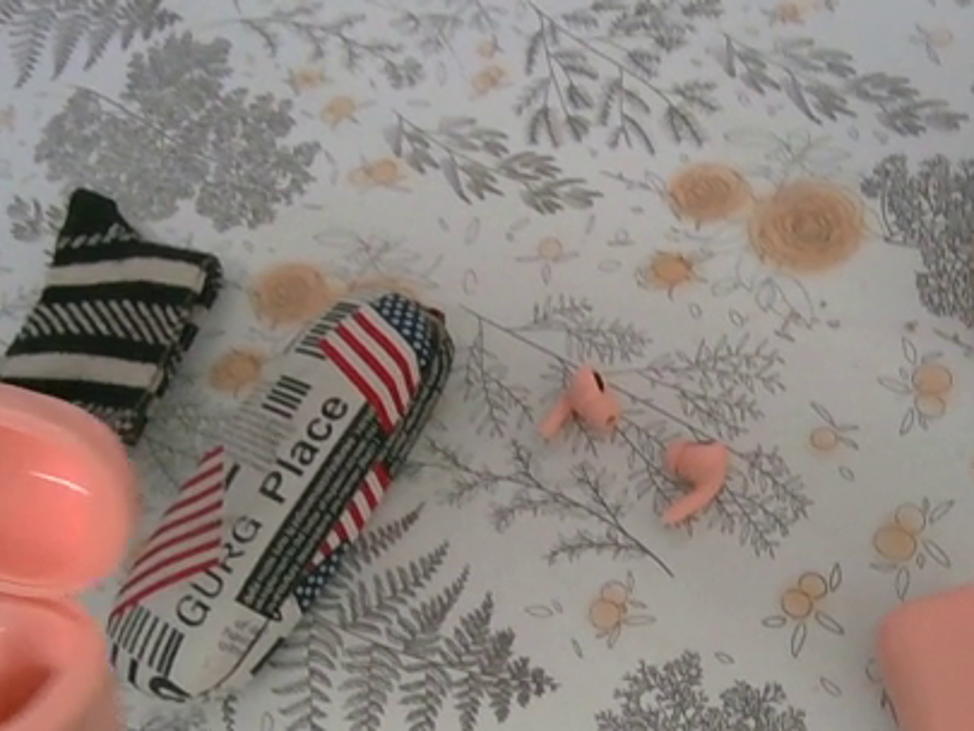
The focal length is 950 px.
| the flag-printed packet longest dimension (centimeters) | 15.8 |
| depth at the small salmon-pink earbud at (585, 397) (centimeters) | 33.0 |
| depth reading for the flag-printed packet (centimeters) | 30.6 |
